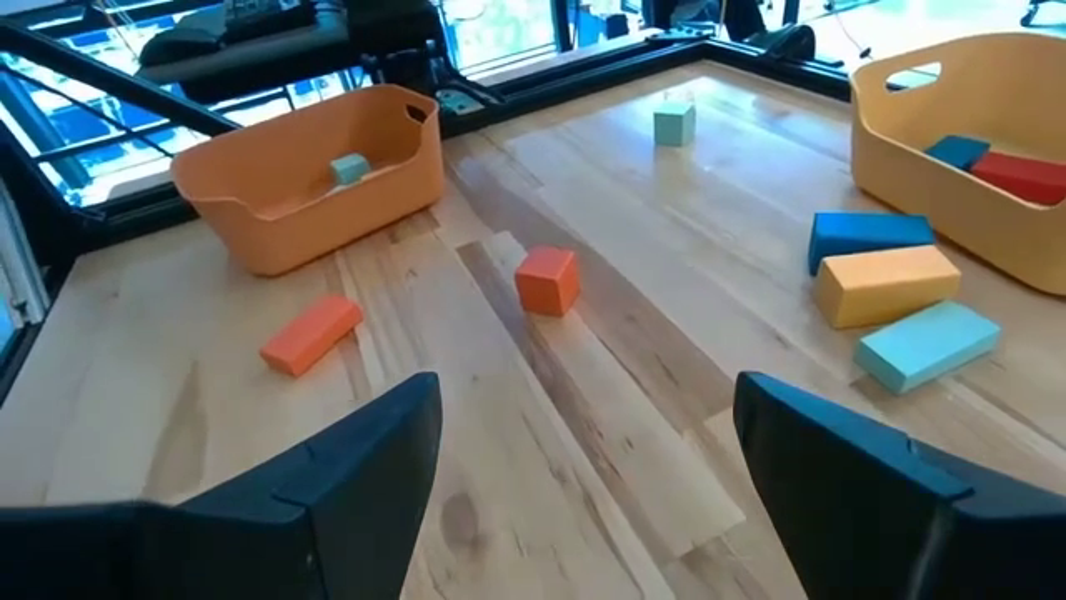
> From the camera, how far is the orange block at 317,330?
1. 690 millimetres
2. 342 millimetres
2
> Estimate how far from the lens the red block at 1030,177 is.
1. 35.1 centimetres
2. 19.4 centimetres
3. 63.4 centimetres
1
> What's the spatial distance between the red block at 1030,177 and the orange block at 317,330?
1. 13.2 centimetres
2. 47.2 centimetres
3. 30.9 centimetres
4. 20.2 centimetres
2
